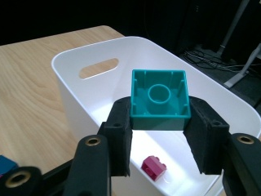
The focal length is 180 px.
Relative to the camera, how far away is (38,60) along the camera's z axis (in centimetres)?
48.2

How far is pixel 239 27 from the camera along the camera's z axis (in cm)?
175.3

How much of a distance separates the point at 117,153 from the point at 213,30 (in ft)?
7.430

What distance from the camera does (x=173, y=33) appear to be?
157.0 cm

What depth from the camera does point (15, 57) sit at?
1.571 ft

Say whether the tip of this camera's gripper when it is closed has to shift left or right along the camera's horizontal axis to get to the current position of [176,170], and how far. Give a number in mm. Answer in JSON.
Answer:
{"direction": "right", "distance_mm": 64}

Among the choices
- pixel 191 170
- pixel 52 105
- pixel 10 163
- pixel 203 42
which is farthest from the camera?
pixel 203 42

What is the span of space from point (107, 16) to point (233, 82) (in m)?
1.302

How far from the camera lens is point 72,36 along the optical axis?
1.960ft

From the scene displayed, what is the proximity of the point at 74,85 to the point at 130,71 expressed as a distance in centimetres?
11.7

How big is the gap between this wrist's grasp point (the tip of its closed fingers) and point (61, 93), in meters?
0.177

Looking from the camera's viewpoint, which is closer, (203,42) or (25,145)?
(25,145)

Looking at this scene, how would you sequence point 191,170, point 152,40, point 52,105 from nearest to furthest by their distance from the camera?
point 191,170, point 52,105, point 152,40

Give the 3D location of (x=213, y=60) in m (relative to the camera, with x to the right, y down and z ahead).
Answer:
(0.963, -0.441, 1.987)

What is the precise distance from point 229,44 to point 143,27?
103.3 cm

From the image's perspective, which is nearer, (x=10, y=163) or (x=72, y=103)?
(x=72, y=103)

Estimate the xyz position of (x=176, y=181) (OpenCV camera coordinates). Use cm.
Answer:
(7.7, 14.0, 29.0)

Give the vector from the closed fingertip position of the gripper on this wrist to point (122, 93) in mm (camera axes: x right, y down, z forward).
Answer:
(-34, -19, 287)

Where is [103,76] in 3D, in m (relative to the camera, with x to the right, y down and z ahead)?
(-0.050, -0.041, 0.342)

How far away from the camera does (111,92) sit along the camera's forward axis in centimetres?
38.2

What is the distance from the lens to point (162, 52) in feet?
1.019

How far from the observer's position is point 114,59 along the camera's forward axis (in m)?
0.533

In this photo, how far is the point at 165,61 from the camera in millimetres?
312

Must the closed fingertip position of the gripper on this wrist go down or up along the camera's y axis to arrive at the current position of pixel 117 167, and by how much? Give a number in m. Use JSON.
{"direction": "down", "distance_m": 0.021}

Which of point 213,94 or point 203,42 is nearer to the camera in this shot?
point 213,94

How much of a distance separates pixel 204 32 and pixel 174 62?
1.995 metres
